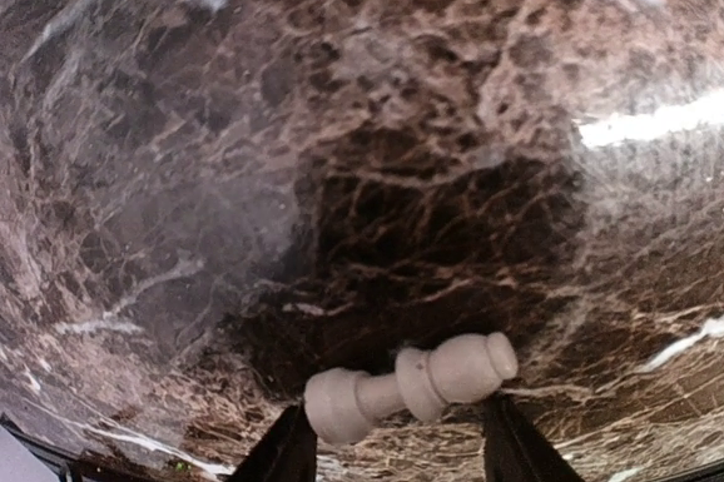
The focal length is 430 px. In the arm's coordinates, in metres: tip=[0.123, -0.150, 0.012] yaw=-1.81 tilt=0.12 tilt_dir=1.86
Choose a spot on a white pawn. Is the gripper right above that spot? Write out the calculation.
White pawn: pixel (346, 401)
Going straight down, the gripper lands at: (402, 410)
Error right in the image ~ -0.010 m
Error up in the image ~ 0.017 m
Image right, in the arm's axes = (cos(yaw), sin(yaw)) = (cos(-1.81), sin(-1.81)) = (-0.237, -0.972)
Image up, in the arm's axes = (-sin(yaw), cos(yaw)) = (0.972, -0.237)
Move = error right * image right + error up * image up = -0.010 * (-0.237, -0.972) + 0.017 * (0.972, -0.237) = (0.019, 0.006) m
Goal = tip + move = (0.123, -0.150) + (0.019, 0.006) = (0.142, -0.144) m
Length of the move = sqrt(0.019**2 + 0.006**2) = 0.01992 m
Lined up (within 0.02 m)? 0.01992 < 0.02, so yes
